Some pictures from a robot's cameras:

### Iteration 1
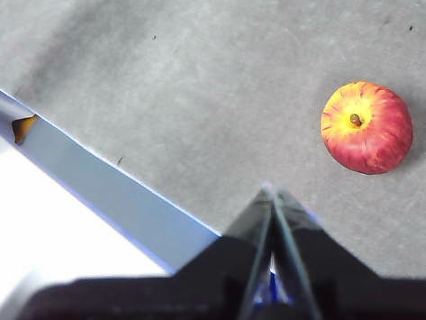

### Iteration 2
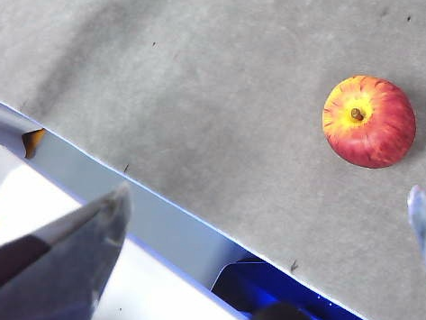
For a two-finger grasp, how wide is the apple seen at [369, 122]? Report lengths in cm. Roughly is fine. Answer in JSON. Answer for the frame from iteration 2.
{"answer_cm": 7}
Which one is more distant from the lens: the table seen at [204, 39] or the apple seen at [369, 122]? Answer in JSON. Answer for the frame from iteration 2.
{"answer": "table"}
